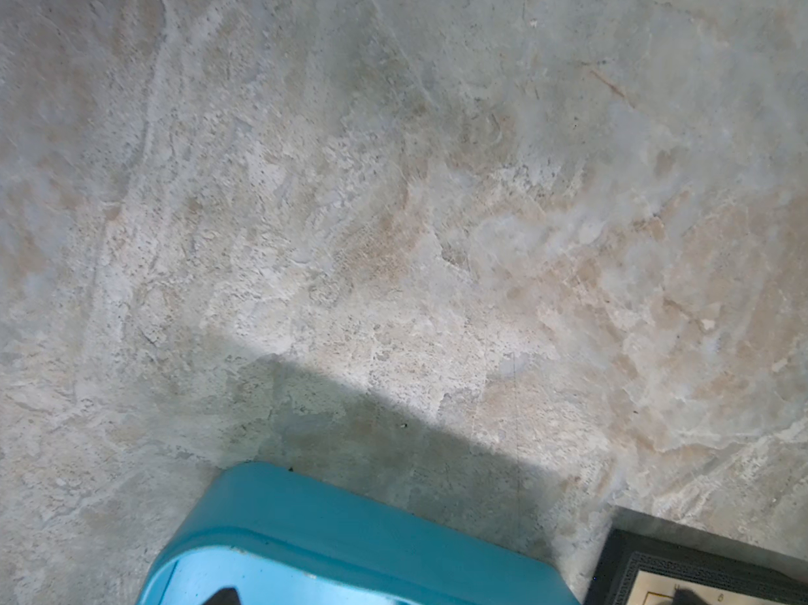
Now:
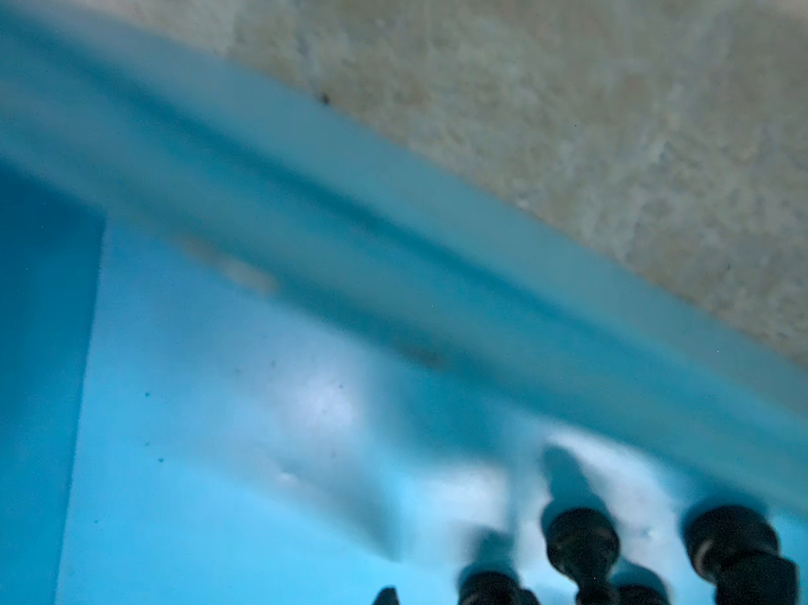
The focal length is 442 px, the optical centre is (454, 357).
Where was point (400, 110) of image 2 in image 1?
[319, 469]
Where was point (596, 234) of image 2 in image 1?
[395, 501]
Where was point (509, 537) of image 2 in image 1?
out of view
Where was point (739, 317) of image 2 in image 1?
[453, 524]
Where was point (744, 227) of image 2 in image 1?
[447, 493]
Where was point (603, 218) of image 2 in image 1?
[397, 496]
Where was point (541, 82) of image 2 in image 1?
[369, 457]
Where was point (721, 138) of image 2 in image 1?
[433, 467]
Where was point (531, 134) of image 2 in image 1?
[367, 472]
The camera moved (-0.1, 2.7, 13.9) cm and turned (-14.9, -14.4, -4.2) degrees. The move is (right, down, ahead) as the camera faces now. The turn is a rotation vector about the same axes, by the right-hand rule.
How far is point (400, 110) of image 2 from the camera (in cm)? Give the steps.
In image 1: (319, 469)
Lens distortion: small, but non-square pixels can throw off triangulation
Depth: about 7.0 cm
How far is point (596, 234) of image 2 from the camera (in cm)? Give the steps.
In image 1: (395, 501)
Lens distortion: small, but non-square pixels can throw off triangulation
Depth: about 7.6 cm
